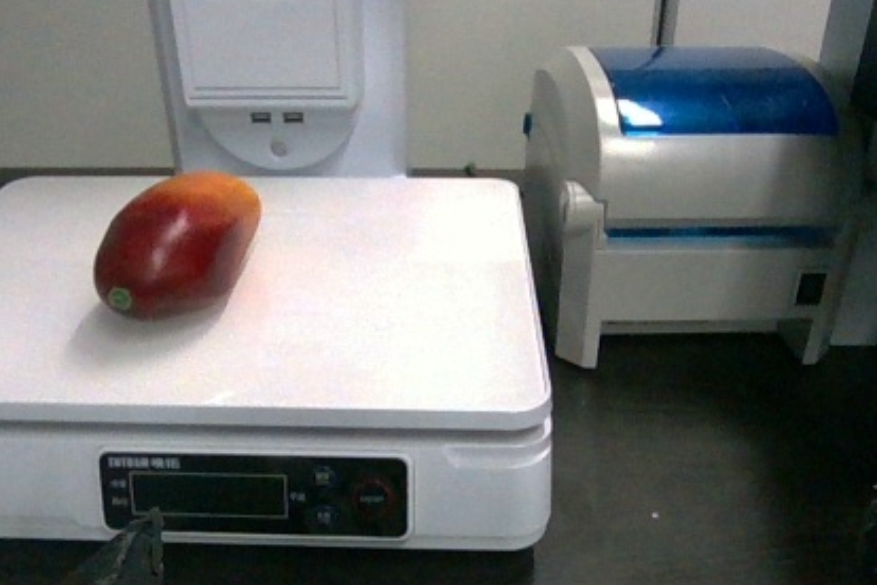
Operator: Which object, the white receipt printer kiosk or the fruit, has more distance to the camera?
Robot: The white receipt printer kiosk
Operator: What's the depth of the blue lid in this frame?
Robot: 483 mm
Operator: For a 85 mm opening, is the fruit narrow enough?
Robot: Yes
